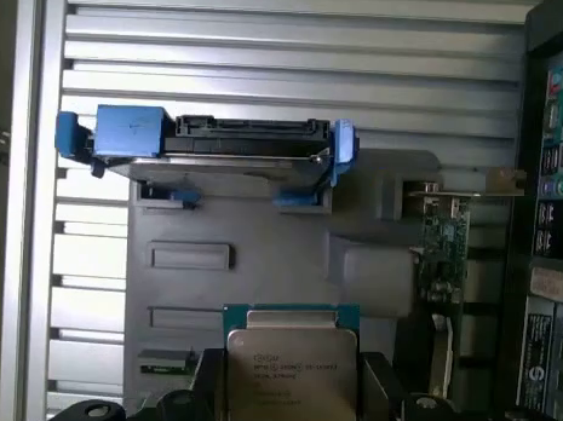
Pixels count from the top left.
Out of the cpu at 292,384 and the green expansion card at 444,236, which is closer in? The cpu.
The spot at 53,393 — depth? 34.0 centimeters.
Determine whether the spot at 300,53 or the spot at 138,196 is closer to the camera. The spot at 138,196.
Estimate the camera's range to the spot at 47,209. 34.2 centimeters.
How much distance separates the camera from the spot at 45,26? 34.6 centimeters.
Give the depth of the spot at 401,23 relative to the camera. 34.9 centimeters.
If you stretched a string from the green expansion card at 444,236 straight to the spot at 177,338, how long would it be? 19.1 centimeters.
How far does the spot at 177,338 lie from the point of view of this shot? 33.2 centimeters.
